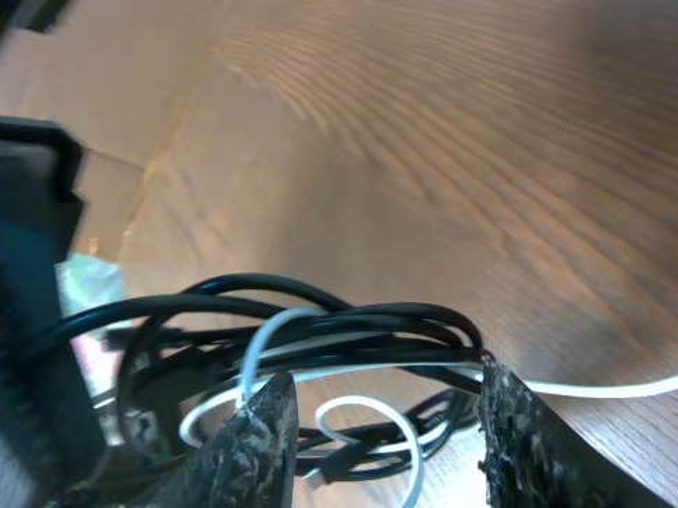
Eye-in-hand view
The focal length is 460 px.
I want the one farther from the camera, the surface at (x=254, y=472) or the surface at (x=379, y=136). -> surface at (x=379, y=136)
What's the distance to the surface at (x=504, y=219) from the camera position, in cm? Roughly is fine. Number only. -> 29
Not the pixel distance, the real one: how far is the surface at (x=500, y=138) from the surface at (x=325, y=123), in cm? Roughly is fine. Number only. -> 22
How much larger is the depth of the surface at (x=500, y=138) than that of the surface at (x=228, y=438), in cm? Roughly is fine. Number only. -> 23
Work out how far the surface at (x=504, y=50) is from the camera's viewpoint. In cm, please. Roughly is fine. Number only. -> 32
